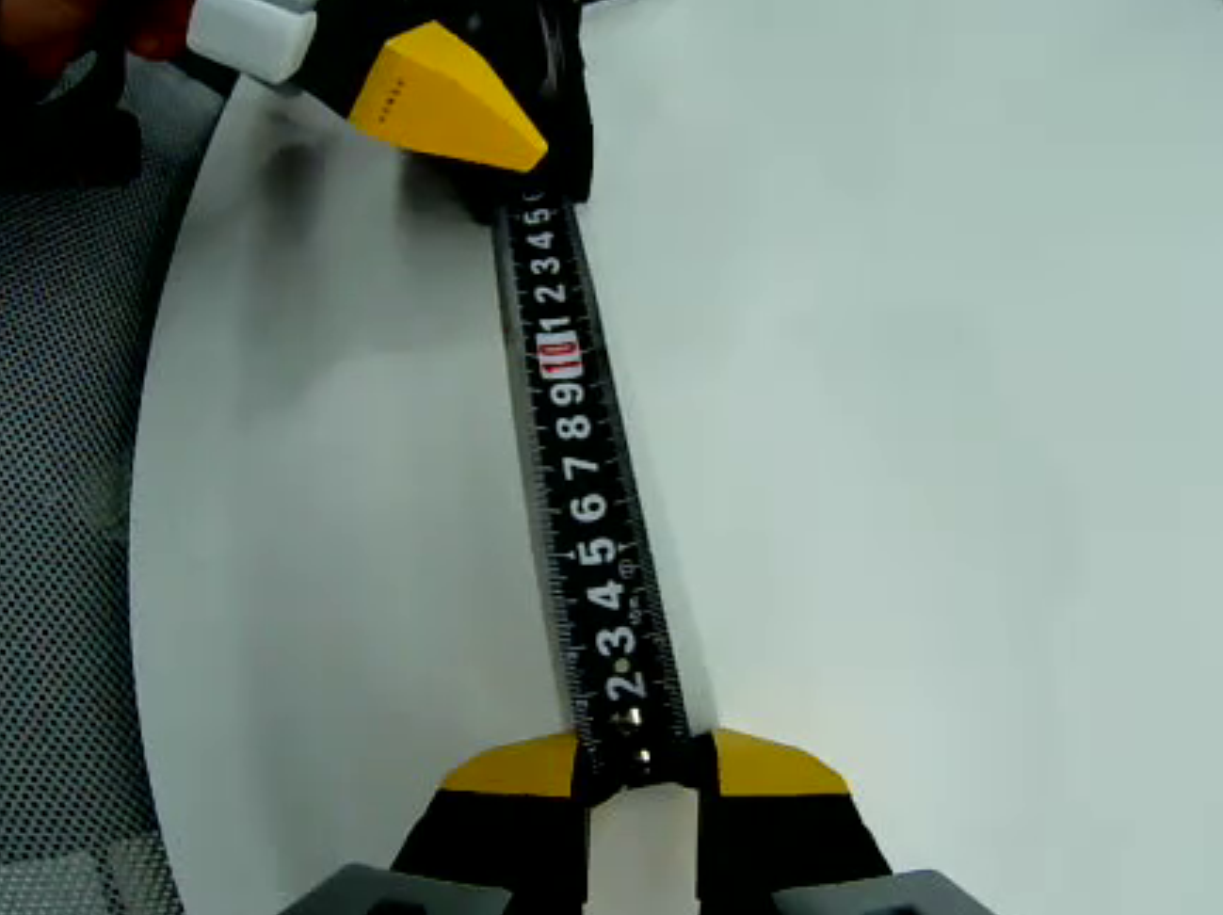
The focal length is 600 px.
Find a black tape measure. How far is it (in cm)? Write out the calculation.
Location: (597, 577)
Endpoints: (531, 502), (633, 480)
Apparent size = √((633 − 531)² + (502 − 480)²) = 104 px
True size ≈ 2.2 cm
Depth = focal length × true size ÷ apparent size = 600 × 2.2 ÷ 104 = 12.7 cm
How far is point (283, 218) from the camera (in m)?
0.187
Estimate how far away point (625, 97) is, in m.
0.196
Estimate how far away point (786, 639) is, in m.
0.134
